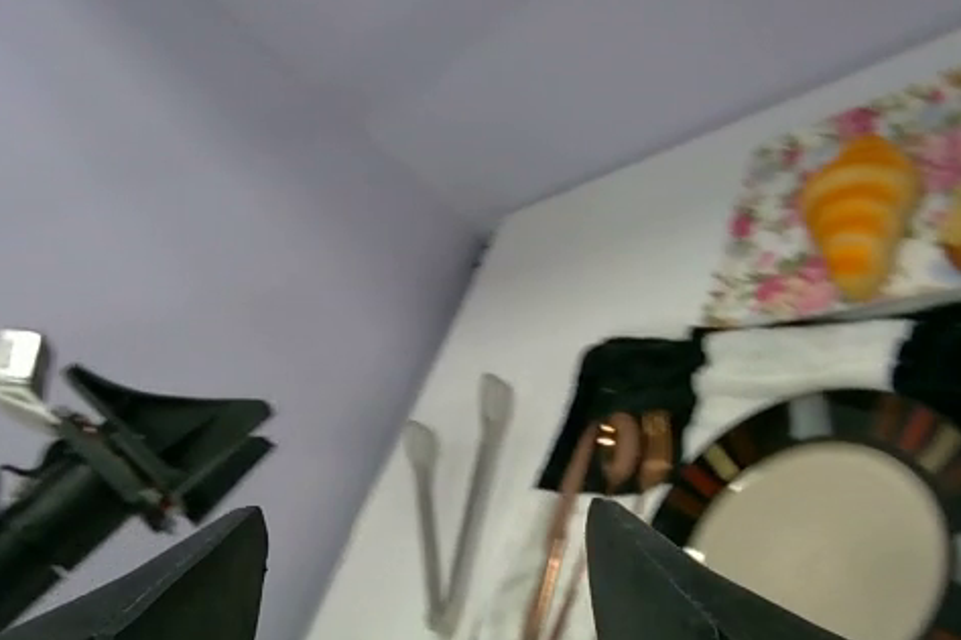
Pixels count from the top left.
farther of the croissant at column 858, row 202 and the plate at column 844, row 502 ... The croissant
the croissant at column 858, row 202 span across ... 3 in
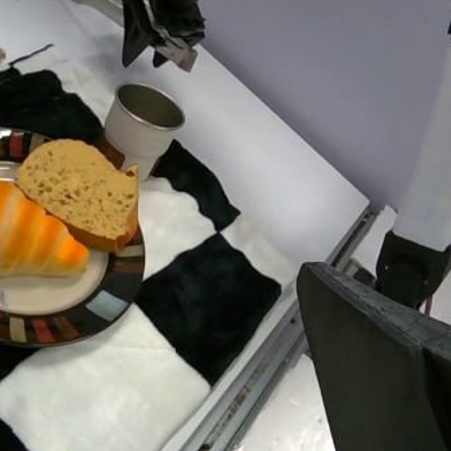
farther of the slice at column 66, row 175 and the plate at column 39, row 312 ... The slice
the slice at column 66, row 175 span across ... 5 in
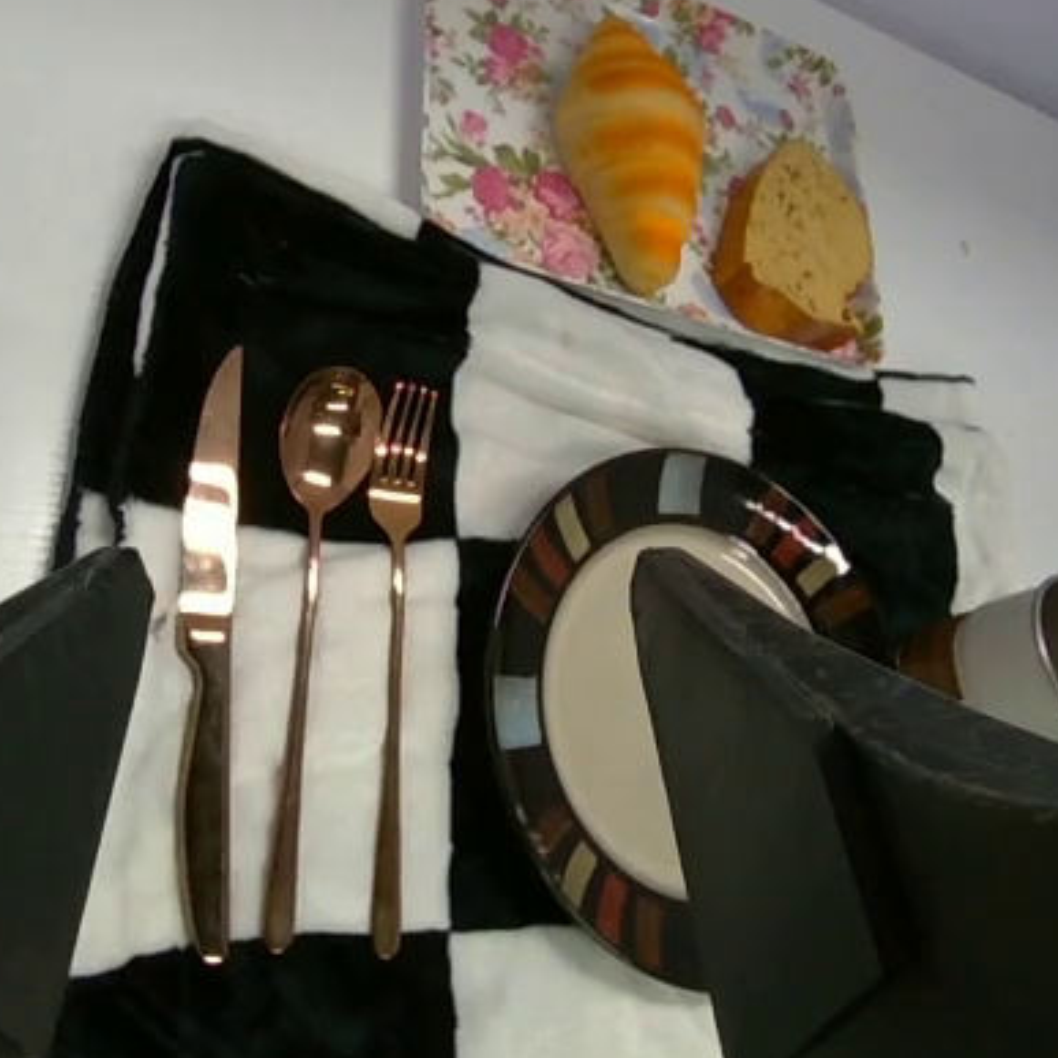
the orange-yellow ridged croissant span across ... 3 in
